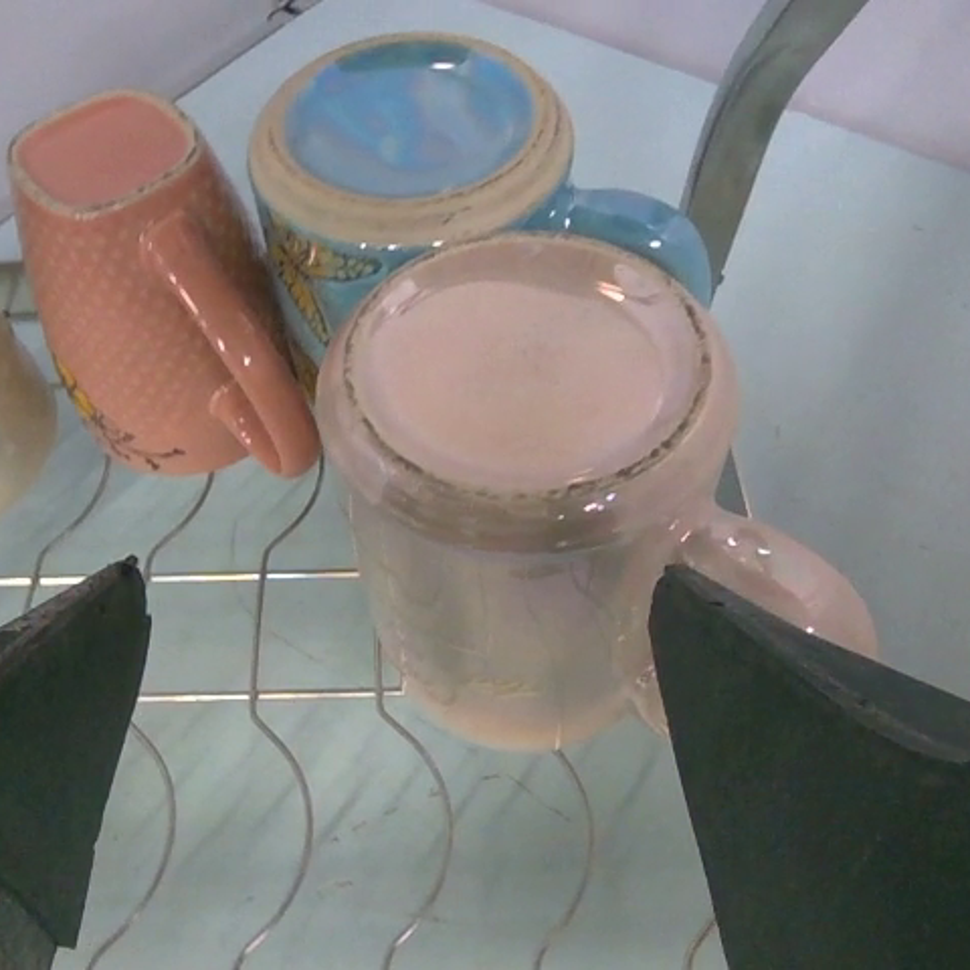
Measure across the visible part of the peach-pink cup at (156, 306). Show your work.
Actual size ~ 11.7 cm
Edges: (92, 97), (207, 470)
Apparent size = sqrt((207 - 92)**2 + (470 - 97)**2) = 390 px
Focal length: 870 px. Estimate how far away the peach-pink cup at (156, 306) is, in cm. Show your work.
Depth = focal length * actual size / apparent size = 870 * 11.7 / 390 = 26.1 cm
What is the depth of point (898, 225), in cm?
42.4
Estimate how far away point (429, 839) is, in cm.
27.9
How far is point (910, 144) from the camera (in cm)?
45.3
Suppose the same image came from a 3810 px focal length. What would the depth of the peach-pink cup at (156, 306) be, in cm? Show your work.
Depth = focal length * actual size / apparent size = 3810 * 11.7 / 390 = 114.3 cm
